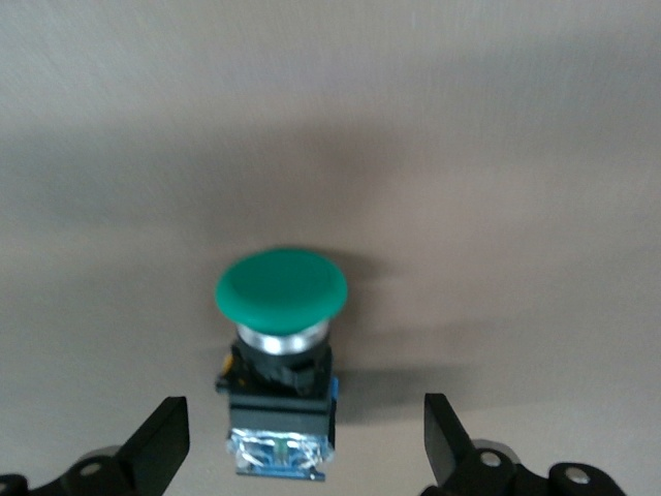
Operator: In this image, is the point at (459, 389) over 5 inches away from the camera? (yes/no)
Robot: yes
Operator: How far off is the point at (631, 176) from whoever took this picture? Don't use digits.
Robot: five inches
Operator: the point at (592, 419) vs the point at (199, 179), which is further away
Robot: the point at (592, 419)
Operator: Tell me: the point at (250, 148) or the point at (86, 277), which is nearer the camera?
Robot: the point at (250, 148)
